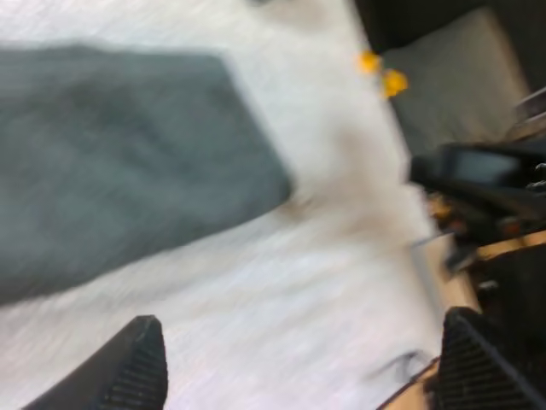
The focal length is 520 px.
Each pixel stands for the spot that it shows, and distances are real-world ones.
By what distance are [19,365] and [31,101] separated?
0.157 m

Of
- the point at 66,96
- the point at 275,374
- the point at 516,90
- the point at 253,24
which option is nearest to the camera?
the point at 66,96

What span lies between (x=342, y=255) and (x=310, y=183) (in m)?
0.080

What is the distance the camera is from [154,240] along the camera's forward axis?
1.156 feet

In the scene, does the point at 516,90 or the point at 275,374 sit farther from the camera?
the point at 516,90

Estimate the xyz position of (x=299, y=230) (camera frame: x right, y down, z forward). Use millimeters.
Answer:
(14, 14, 482)

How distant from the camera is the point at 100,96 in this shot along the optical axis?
36.1 cm

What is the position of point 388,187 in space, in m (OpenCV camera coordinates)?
(0.132, -0.034, 0.659)

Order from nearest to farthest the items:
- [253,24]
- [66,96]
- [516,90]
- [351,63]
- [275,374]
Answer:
[66,96], [275,374], [253,24], [351,63], [516,90]

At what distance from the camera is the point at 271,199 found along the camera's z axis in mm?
465

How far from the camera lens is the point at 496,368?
8.3 cm

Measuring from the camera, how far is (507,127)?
1.206 m

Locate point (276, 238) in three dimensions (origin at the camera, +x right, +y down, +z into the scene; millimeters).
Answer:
(-7, 21, 452)

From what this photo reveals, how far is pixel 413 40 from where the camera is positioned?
4.144ft

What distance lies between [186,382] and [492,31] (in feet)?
3.693

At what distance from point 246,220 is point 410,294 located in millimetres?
263

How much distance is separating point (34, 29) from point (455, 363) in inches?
13.54

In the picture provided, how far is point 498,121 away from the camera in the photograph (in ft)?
3.980

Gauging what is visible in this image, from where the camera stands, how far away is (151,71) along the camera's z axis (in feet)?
1.337

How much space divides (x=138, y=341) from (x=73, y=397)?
0.65 inches

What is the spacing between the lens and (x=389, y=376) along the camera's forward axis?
515 mm

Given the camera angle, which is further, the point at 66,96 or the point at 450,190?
the point at 450,190

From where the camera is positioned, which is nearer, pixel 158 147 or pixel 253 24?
pixel 158 147
